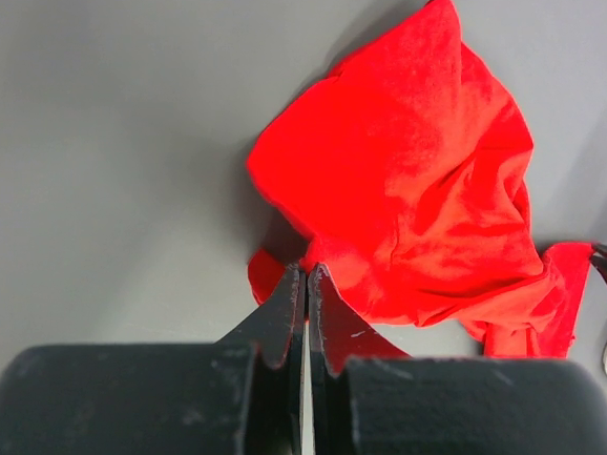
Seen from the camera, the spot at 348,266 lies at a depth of 26.8 centimetres.
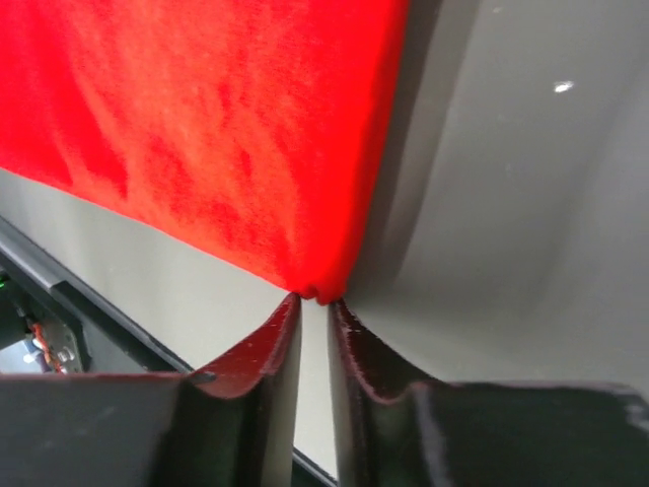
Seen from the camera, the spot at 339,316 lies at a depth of 11.4 centimetres.
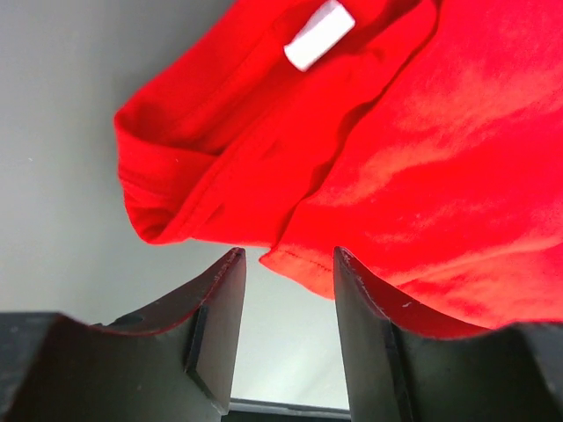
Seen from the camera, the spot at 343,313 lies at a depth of 12.2 centimetres.
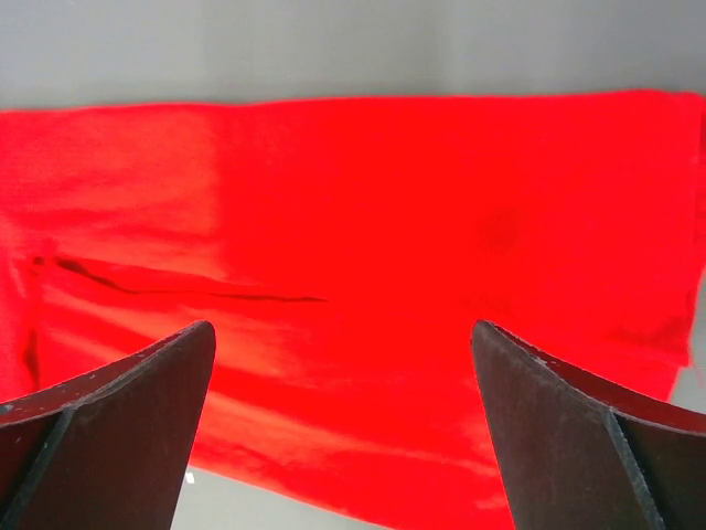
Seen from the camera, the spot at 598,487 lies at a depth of 7.4 centimetres.
